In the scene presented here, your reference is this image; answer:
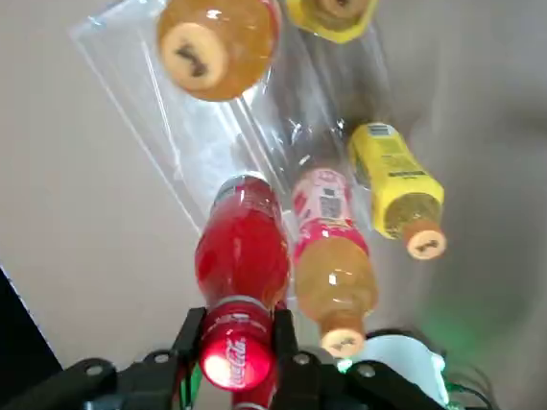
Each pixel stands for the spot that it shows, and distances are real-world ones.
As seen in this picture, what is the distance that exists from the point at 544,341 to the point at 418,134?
468 millimetres

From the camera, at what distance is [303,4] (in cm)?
25.0

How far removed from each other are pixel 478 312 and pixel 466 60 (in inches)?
16.38

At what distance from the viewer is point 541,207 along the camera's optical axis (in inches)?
20.57

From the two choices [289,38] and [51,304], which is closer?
[289,38]

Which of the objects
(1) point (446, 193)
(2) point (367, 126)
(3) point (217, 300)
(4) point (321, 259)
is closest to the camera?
(3) point (217, 300)

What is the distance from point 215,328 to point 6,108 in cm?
51.8

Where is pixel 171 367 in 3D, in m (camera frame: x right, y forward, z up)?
(-0.029, 0.104, -0.046)

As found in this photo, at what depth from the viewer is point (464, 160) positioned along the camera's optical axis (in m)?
0.49

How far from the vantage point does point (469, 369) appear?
0.70 metres

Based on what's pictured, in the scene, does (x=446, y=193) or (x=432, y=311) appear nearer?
(x=446, y=193)

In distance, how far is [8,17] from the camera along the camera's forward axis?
16.87 inches

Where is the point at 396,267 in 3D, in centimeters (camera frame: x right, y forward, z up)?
(19.3, 58.9, -9.8)

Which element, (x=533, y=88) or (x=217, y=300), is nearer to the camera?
(x=217, y=300)

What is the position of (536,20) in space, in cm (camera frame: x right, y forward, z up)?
(28.3, 40.8, 19.8)

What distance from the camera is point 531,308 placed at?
0.62m

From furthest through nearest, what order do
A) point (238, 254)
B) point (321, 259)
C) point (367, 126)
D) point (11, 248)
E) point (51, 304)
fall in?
point (51, 304) → point (11, 248) → point (367, 126) → point (321, 259) → point (238, 254)

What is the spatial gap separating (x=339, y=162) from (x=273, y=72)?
146 mm

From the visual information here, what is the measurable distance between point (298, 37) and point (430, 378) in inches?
22.04

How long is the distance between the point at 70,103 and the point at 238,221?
39.7 cm

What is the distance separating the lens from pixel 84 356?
747 mm

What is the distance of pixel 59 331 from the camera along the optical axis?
0.71 m

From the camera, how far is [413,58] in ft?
1.42
